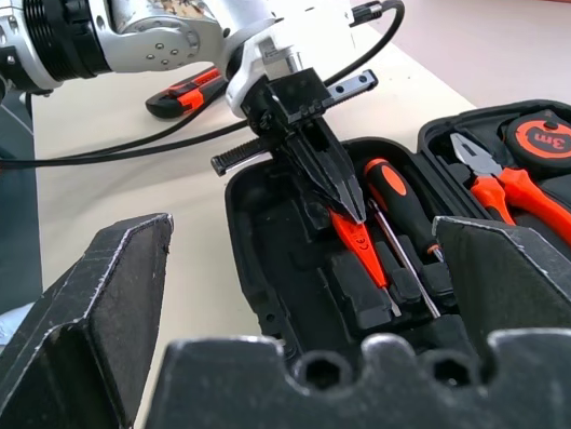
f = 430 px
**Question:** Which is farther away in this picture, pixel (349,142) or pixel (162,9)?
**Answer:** pixel (349,142)

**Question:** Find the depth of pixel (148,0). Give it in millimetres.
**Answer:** 269

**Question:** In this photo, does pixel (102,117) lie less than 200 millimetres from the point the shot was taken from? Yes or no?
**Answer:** No.

